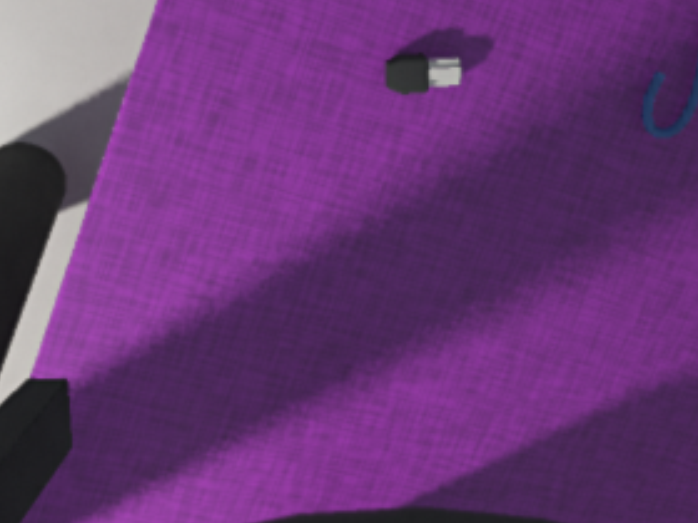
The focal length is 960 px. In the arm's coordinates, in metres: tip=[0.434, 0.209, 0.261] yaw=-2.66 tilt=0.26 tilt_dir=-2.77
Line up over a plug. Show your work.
Plug: at (420, 73)
Where the gripper would land: (259, 65)
Offset right in the image ≈ 0.068 m
Offset up in the image ≈ -0.003 m
Image right, in the arm's axes = (cos(yaw), sin(yaw)) = (cos(-2.66), sin(-2.66)) = (-0.886, -0.463)
Image up, in the arm's axes = (-sin(yaw), cos(yaw)) = (0.463, -0.886)
Move = offset right × image right + offset up × image up = 0.068 × (-0.886, -0.463) + (-0.003) × (0.463, -0.886) = (-0.062, -0.029) m
Goal = tip + move = (0.434, 0.209) + (-0.062, -0.029) = (0.372, 0.180) m
Length of the move = √((-0.062)² + (-0.029)²) = 0.068 m
Lined up already (within 0.02 m)? 0.068 ≥ 0.02, so no
